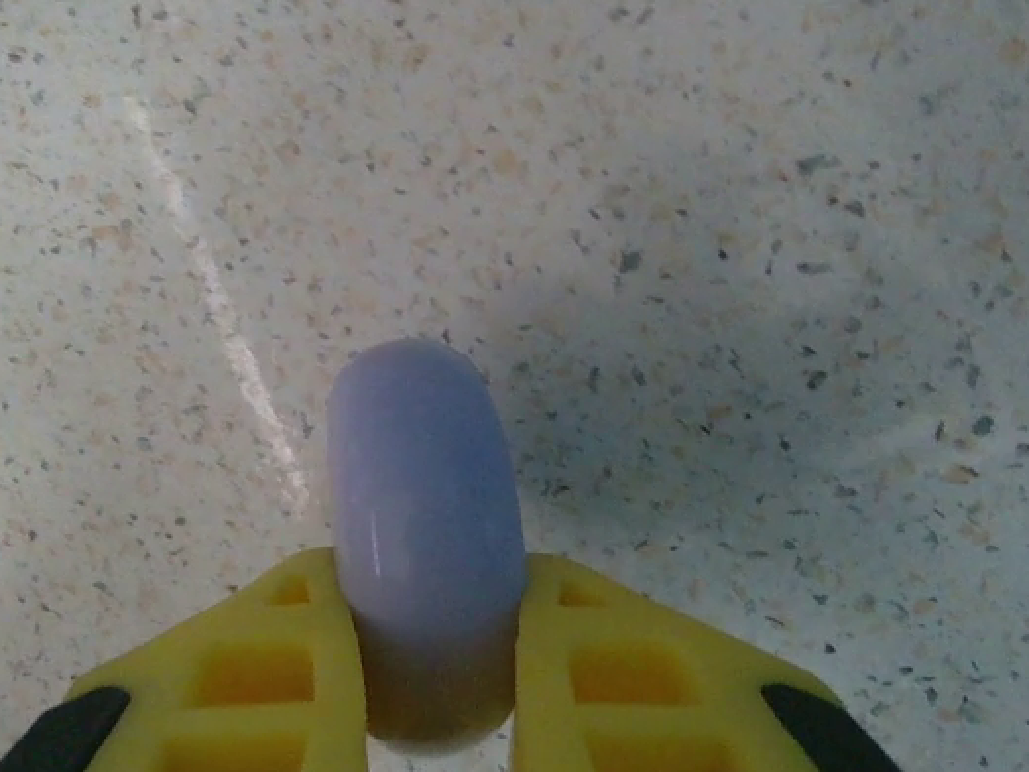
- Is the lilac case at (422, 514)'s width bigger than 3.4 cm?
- no
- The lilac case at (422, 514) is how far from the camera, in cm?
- about 7.8 cm
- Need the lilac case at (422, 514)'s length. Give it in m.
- about 0.045 m
